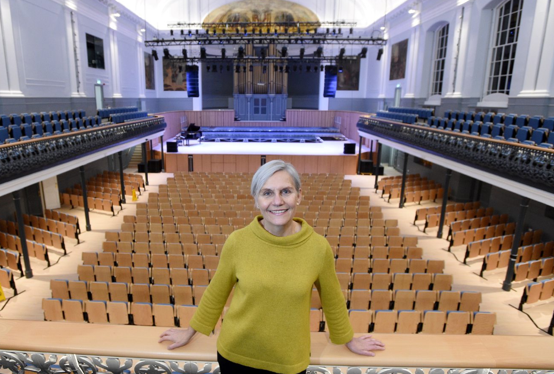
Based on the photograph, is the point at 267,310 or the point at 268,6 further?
the point at 268,6

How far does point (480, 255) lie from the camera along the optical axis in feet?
30.5

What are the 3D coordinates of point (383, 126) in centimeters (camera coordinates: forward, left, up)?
(1579, -483, 275)

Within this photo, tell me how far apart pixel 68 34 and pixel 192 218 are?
10821mm

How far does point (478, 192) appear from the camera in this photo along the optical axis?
1396 cm

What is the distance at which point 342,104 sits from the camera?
26657 mm

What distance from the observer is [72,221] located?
10.4m

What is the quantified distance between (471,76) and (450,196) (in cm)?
496

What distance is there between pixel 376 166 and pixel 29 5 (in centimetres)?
1511

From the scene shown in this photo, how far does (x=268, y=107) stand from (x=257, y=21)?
335 inches

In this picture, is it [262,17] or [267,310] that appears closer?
[267,310]

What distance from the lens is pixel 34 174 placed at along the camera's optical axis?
815cm

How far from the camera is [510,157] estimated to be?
7876mm

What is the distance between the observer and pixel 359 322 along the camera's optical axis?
5524 millimetres

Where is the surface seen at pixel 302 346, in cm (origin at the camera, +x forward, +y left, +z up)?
(134, -10, -62)

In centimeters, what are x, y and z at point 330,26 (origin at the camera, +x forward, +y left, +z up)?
(2563, -398, 1202)

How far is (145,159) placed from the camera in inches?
632

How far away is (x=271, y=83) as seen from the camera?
27175 millimetres

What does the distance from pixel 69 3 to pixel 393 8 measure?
1719 centimetres

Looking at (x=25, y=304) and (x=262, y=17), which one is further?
(x=262, y=17)

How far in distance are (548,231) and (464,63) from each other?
759cm

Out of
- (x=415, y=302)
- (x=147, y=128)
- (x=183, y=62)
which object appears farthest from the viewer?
(x=183, y=62)

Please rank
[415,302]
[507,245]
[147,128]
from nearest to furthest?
1. [415,302]
2. [507,245]
3. [147,128]
